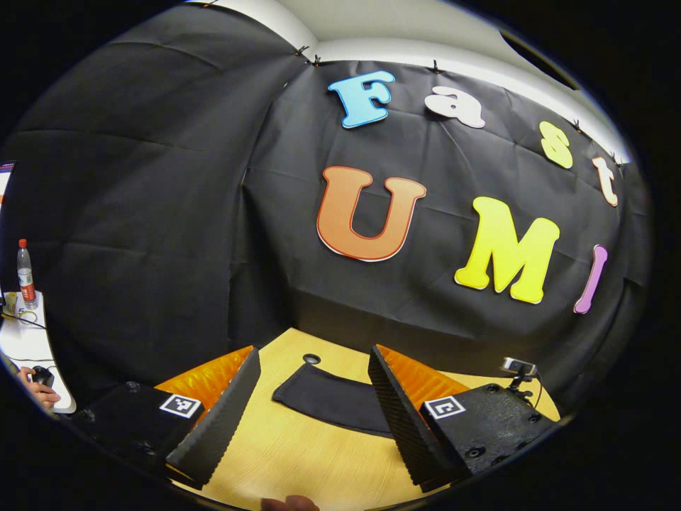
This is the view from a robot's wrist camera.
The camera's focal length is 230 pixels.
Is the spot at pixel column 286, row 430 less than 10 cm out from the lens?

No.

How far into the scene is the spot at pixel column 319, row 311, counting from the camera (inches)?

Roughly 26.5 in.

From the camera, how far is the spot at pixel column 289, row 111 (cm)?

Roughly 68.0 cm.

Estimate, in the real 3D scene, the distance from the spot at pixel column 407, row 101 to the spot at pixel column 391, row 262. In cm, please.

That's roughly 65.5 cm.

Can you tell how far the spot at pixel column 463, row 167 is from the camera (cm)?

I'd estimate 56.0 cm.

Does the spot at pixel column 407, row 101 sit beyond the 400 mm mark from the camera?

Yes.

